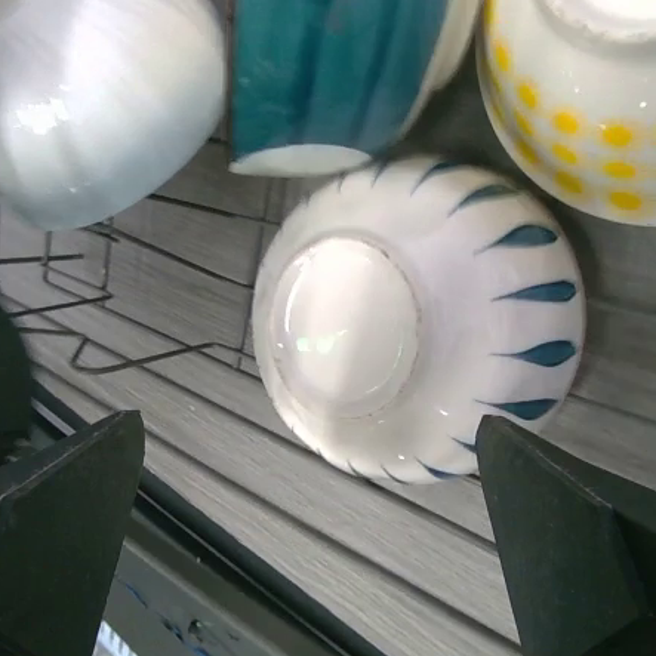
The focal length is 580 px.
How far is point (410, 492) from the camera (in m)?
0.252
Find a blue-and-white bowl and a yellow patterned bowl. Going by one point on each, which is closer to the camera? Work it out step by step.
Blue-and-white bowl: pixel (419, 304), depth: about 15.3 cm
Yellow patterned bowl: pixel (643, 110), depth: about 12.3 cm
Compare the depths: 12.3 < 15.3
Closer to the camera: yellow patterned bowl
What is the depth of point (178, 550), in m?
0.359
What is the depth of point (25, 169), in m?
0.184
